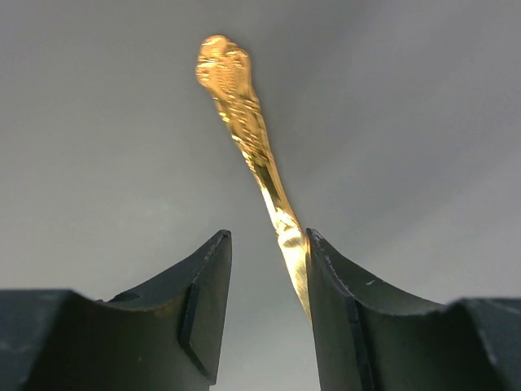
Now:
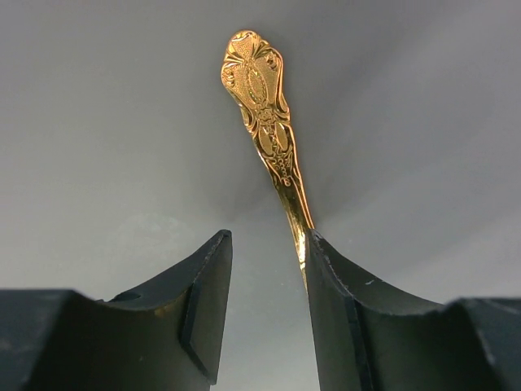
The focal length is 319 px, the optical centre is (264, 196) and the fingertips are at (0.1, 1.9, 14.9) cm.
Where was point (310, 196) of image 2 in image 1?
[281, 172]
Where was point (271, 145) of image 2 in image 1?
[244, 130]
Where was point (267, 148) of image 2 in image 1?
[240, 133]
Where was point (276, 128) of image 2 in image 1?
[247, 115]
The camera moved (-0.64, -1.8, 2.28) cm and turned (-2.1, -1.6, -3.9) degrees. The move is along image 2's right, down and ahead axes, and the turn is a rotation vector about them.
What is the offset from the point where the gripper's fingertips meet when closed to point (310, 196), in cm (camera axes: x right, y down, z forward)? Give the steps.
Match in image 1: (281, 172)
Lens distortion: small
With the camera's turn undone = (281, 172) rotated by (2.1, 1.6, 3.9) degrees = (292, 162)
Disparity in y = 162 − 196 = -34 px
Pixels from centre = 162 − 196 = -34 px
Depth = (focal length × move down − pixels from centre × move ahead) ÷ disparity = (319 × (-1.8) − (-34) × 2.28) ÷ (-34) = (-574.2 − (-77.52)) ÷ (-34) = -496.68 ÷ (-34) = 14.6 cm
Right of the camera = (x − centre x) × depth ÷ focal length = (310 − 264) × 14.6 ÷ 319 = 2.1 cm
Down from the camera = (y − centre y) × depth ÷ focal length = (196 − 196) × 14.6 ÷ 319 = 0.0 cm
Offset = (right, down, depth) − fingertips = (2.1, 0.0, 14.6) − (0.1, 1.9, 14.9) = (2.0, -1.9, -0.3) cm
Between the fingers? maybe
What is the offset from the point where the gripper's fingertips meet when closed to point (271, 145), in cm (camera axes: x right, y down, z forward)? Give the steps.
Match in image 1: (244, 130)
Lens distortion: small
With the camera's turn undone = (244, 130) rotated by (2.1, 1.6, 3.9) degrees = (258, 117)
Disparity in y = 117 − 145 = -28 px
Pixels from centre = 117 − 196 = -79 px
Depth = (focal length × move down − pixels from centre × move ahead) ÷ disparity = (319 × (-1.8) − (-79) × 2.28) ÷ (-28) = (-574.2 − (-180.12)) ÷ (-28) = -394.08 ÷ (-28) = 14.1 cm
Right of the camera = (x − centre x) × depth ÷ focal length = (271 − 264) × 14.1 ÷ 319 = 0.3 cm
Down from the camera = (y − centre y) × depth ÷ focal length = (145 − 196) × 14.1 ÷ 319 = -2.3 cm
Offset = (right, down, depth) − fingertips = (0.3, -2.3, 14.1) − (0.1, 1.9, 14.9) = (0.2, -4.2, -0.8) cm
Between the fingers? no
